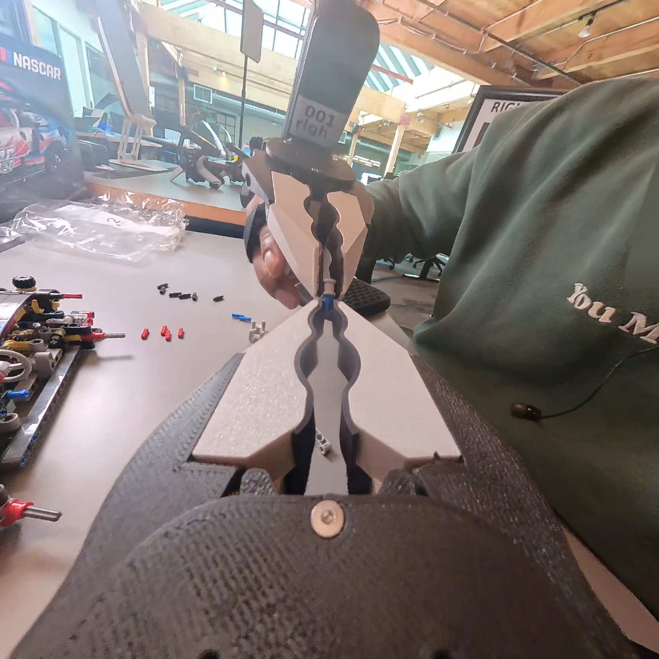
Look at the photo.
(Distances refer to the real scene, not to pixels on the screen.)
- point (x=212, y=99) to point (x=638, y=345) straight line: 6338 mm.
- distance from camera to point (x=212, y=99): 4677 mm.
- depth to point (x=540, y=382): 240 mm.
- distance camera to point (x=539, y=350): 237 mm.
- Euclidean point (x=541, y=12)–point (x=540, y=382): 5581 mm.
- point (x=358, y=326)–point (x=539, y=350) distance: 211 mm.
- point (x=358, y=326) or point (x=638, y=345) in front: Point (x=358, y=326).
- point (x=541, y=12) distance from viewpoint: 3384 mm.
